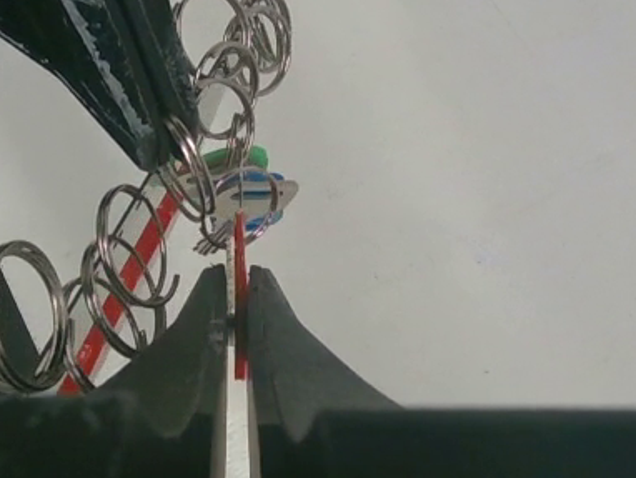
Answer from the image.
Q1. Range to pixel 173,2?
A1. The depth is 0.488 m.

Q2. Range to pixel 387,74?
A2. The depth is 0.513 m.

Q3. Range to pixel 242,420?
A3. The depth is 0.416 m.

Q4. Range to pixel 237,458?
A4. The depth is 0.409 m.

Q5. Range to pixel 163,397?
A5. The depth is 0.078 m.

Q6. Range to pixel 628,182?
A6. The depth is 0.536 m.

